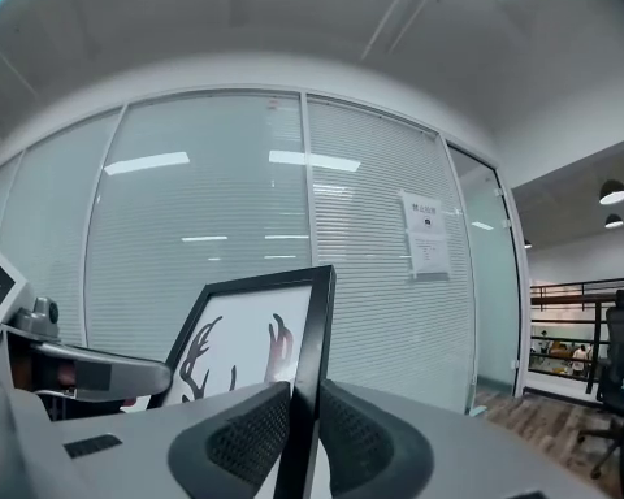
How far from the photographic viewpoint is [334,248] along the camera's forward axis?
0.928 meters

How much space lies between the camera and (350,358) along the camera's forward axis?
0.822 meters

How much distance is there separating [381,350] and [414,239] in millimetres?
629

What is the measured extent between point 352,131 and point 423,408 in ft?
4.505

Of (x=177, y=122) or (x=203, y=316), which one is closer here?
(x=203, y=316)

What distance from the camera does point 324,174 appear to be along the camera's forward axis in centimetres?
101.3

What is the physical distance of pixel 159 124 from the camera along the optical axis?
0.873m

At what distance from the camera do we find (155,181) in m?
0.795

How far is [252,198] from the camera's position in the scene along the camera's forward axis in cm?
88.6

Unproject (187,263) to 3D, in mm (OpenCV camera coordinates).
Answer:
(-528, 45, 750)

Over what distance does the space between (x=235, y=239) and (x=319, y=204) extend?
424 millimetres

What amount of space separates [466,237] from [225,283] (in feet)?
5.157

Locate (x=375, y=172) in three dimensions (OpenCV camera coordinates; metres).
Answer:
(0.363, -0.454, 1.111)

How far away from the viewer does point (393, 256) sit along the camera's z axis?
3.302 feet

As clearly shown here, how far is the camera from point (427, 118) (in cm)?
142.3

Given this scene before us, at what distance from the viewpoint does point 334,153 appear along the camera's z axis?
3.502 ft

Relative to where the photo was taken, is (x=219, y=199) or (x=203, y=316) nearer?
(x=203, y=316)

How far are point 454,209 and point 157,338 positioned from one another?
1877 mm

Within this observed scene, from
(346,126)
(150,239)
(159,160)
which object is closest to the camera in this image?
(150,239)

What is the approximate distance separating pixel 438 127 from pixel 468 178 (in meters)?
0.500

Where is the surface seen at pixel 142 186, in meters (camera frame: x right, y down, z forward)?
(-0.815, -0.341, 0.773)

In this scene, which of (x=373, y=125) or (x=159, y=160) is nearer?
(x=159, y=160)

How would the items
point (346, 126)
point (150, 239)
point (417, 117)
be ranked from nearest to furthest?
point (150, 239) → point (346, 126) → point (417, 117)
